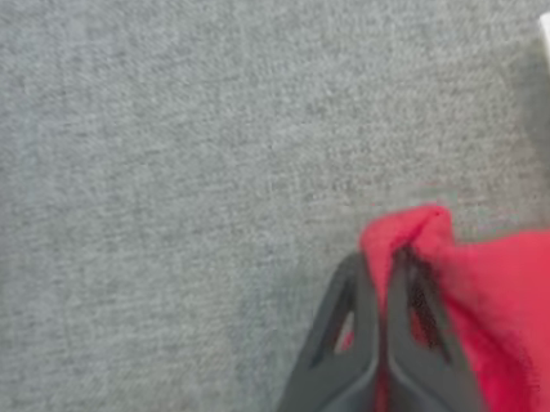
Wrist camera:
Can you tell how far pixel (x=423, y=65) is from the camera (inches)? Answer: It's about 4.5 inches away.
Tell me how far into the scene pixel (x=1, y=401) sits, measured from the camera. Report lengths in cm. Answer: 11.8 centimetres or so.
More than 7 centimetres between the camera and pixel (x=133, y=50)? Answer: Yes.
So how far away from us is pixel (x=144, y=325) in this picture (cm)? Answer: Approximately 11.6 centimetres.
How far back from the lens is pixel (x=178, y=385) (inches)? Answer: Approximately 4.4 inches.
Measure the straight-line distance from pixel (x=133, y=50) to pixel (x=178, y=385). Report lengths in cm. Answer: About 6.4 centimetres.
